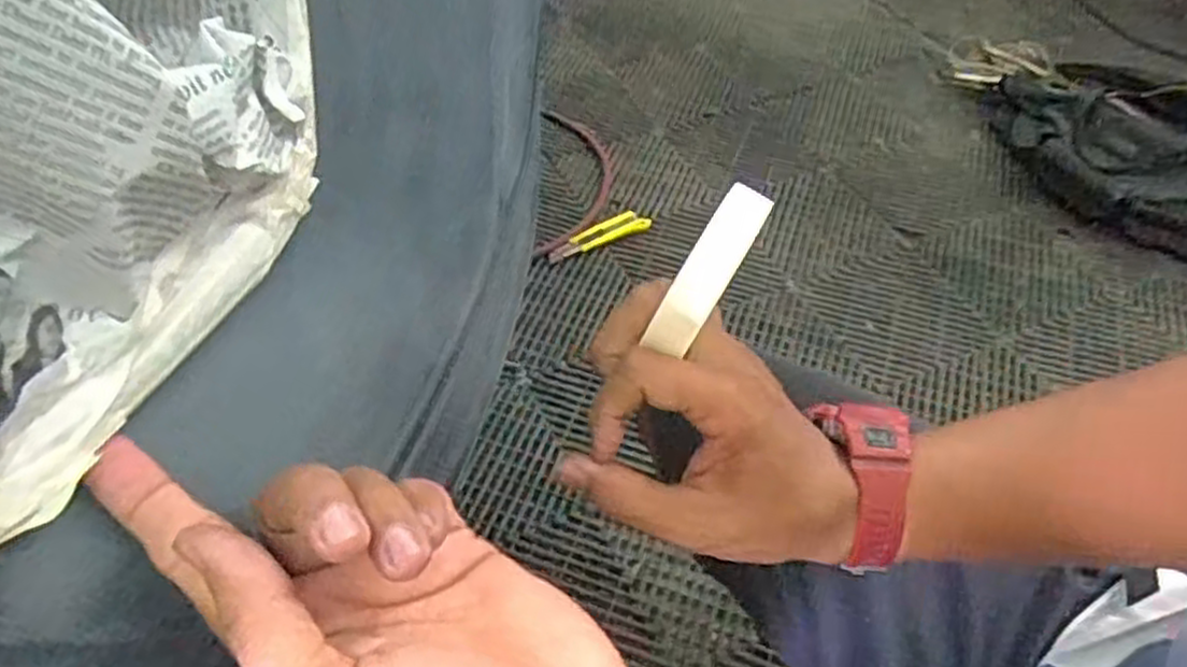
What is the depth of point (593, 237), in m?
1.220
